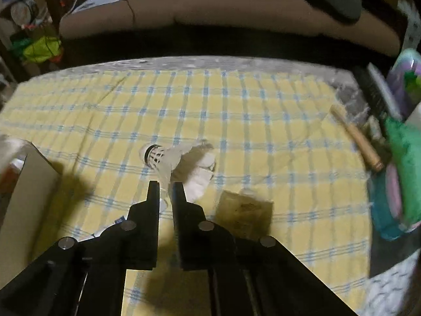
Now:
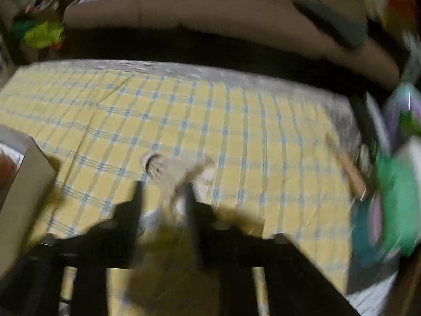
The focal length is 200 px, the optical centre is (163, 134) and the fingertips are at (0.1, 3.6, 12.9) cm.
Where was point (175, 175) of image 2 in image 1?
[171, 162]
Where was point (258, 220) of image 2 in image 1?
[266, 205]
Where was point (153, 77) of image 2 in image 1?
[148, 73]
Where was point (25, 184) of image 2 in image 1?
[29, 189]
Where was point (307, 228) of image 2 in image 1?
[321, 207]
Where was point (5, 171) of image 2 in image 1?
[10, 179]
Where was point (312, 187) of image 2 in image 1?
[323, 164]
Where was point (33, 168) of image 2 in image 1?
[36, 173]
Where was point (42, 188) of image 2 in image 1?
[47, 192]
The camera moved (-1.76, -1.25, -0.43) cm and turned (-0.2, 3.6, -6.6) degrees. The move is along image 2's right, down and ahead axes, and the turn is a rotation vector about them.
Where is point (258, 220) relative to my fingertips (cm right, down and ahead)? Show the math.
In image 1: (266, 205)
Lens distortion: too large to triangulate
Depth by eye: about 18.8 cm
Right of the camera: about 10.6 cm
Down from the camera: about 9.5 cm
From the fingertips = (right, down, depth) - fingertips = (10.6, 9.5, 18.8) - (0.1, 3.6, 12.9) = (10.5, 5.9, 5.9) cm
Is that point where the fingertips would close? no
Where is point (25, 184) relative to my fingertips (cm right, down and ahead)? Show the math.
In image 1: (29, 189)
Lens distortion: too large to triangulate
Depth by eye: about 17.6 cm
Right of the camera: about -15.0 cm
Down from the camera: about 5.4 cm
From the fingertips = (right, down, depth) - fingertips = (-15.0, 5.4, 17.6) - (0.1, 3.6, 12.9) = (-15.1, 1.8, 4.7) cm
Is that point where the fingertips would close? no
